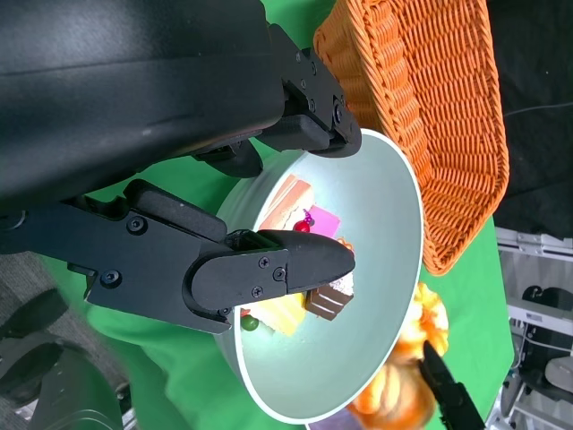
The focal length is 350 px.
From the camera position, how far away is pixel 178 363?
0.271 metres

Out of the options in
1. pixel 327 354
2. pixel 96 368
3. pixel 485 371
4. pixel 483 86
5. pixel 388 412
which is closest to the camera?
pixel 327 354

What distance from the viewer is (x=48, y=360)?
50.7 centimetres

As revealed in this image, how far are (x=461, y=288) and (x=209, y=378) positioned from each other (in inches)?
16.90

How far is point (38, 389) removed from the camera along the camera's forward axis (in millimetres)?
478

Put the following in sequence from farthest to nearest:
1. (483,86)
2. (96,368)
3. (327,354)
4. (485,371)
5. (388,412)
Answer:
(485,371), (96,368), (483,86), (388,412), (327,354)

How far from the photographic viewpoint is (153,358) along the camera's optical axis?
26.0 cm

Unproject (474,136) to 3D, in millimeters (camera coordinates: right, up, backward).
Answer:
(212, 93, -408)

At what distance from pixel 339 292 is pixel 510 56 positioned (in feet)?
2.649

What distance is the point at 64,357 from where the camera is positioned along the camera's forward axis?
511mm

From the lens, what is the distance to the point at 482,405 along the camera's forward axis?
0.651 m

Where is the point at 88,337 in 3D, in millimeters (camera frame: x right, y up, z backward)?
(-484, -286, -823)

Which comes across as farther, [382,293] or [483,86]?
[483,86]

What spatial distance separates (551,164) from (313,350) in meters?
0.866

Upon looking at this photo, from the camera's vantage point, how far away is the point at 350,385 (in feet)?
0.820

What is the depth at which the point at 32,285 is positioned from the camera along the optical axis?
29.63 inches

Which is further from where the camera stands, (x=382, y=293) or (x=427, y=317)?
(x=427, y=317)

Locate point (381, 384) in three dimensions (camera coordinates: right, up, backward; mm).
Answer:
(81, -153, -316)

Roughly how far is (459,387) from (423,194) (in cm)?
22.3

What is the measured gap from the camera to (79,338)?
81.0cm

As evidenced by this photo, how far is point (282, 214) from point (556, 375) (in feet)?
6.579

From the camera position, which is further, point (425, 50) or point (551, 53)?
point (551, 53)

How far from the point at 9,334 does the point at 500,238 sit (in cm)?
125.7
